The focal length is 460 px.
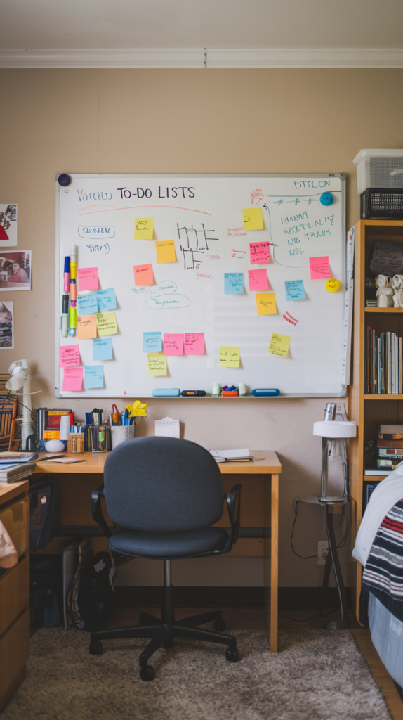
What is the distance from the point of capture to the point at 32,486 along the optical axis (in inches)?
82.0

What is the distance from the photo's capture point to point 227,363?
7.70 feet

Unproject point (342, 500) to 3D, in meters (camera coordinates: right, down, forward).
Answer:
(0.65, 0.65, 2.14)

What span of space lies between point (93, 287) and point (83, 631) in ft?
5.25

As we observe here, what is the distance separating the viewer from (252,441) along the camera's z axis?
7.73ft

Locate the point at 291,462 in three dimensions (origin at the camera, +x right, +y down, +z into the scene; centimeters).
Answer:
(46, 52, 236)

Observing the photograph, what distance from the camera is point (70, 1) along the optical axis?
200 cm

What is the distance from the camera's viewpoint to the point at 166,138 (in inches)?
93.3

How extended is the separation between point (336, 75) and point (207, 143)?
74cm

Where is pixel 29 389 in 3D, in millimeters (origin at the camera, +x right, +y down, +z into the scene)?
(-861, 146, 2316)

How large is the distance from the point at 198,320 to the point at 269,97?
46.9 inches

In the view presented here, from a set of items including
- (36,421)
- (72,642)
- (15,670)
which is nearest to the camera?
(15,670)

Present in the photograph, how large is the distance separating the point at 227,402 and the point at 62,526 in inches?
41.7

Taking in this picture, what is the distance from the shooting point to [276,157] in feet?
7.75

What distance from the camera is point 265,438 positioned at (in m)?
2.36

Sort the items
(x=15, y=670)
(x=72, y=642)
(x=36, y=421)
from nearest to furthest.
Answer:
(x=15, y=670), (x=72, y=642), (x=36, y=421)

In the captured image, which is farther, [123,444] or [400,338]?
[400,338]

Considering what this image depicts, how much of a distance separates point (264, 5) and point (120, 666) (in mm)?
2803

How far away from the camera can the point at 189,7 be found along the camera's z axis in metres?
2.04

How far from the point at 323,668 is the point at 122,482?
1066mm

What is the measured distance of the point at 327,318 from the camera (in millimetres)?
2344

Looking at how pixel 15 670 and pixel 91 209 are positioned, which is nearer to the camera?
pixel 15 670

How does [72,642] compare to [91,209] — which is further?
[91,209]
